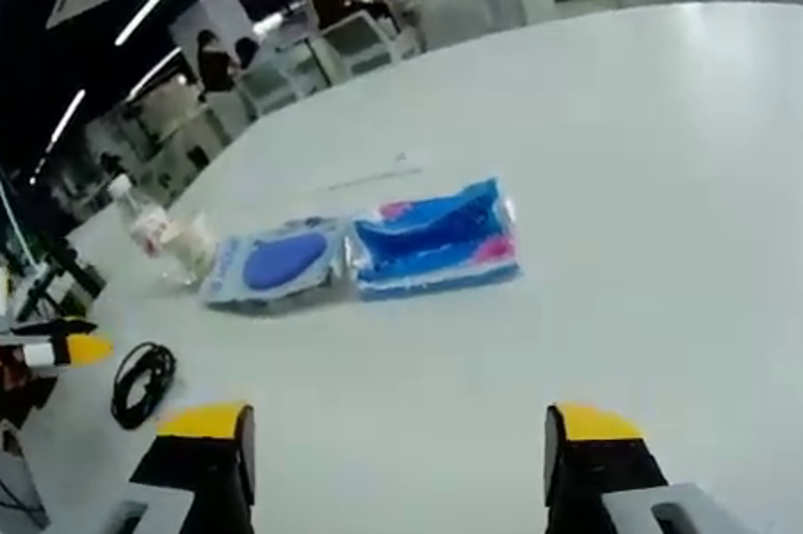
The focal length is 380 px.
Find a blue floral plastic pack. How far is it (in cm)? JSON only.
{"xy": [435, 242], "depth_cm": 30.6}
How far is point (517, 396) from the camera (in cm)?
19.1
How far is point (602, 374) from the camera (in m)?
0.175
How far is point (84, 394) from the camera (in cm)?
38.5
